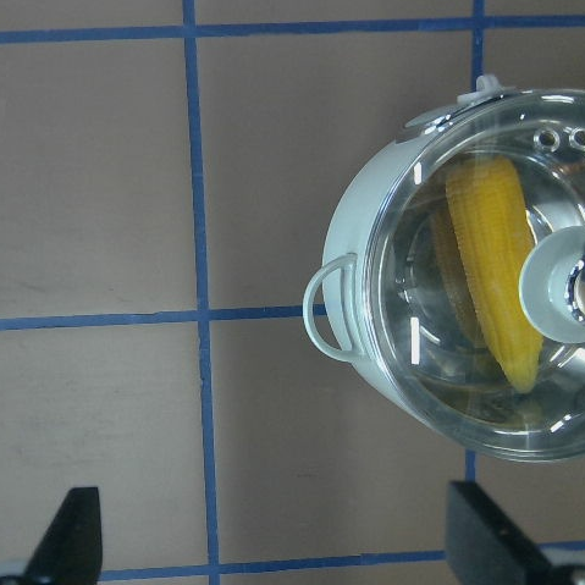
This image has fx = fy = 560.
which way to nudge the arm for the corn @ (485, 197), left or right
right
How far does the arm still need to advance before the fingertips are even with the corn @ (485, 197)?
248 millimeters
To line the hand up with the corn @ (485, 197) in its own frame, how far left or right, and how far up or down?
right: 171 millimeters, up: 100 millimeters
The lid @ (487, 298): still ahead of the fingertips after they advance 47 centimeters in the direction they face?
no
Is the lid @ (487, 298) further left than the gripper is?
no
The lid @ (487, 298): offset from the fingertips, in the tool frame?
right: 182 millimeters, up: 27 millimeters, forward: 260 millimeters
